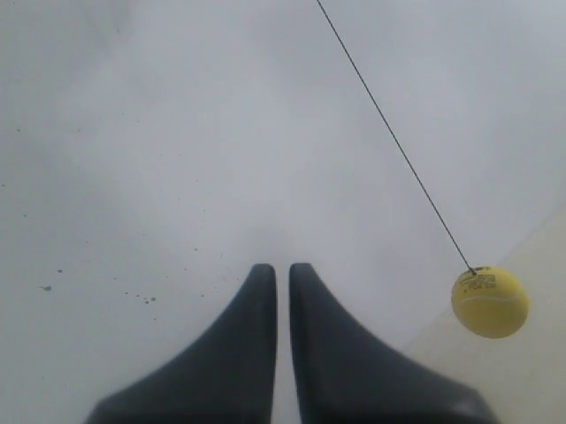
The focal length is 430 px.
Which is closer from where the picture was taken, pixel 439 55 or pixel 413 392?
pixel 413 392

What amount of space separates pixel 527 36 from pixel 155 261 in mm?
737

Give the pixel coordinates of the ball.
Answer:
[490, 301]

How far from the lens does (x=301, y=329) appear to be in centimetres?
7.8

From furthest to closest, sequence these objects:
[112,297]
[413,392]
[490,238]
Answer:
1. [490,238]
2. [112,297]
3. [413,392]

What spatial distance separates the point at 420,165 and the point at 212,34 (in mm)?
406

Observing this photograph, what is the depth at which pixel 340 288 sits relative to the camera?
71.2 cm

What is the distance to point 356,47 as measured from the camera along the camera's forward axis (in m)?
0.688

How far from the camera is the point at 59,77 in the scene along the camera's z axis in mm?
560

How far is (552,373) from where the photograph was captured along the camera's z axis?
54.9 cm

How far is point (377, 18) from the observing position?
2.273 feet

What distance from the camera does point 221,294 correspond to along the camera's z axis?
2.081 feet

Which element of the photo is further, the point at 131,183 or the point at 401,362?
the point at 131,183

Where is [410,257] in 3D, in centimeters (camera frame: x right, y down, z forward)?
(22.2, 11.2, 75.0)

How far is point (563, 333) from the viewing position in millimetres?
604

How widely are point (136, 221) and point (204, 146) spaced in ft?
0.462

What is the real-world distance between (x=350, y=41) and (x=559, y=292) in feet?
1.688

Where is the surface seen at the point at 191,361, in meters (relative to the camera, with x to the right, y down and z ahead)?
(-0.014, 0.026, 0.068)
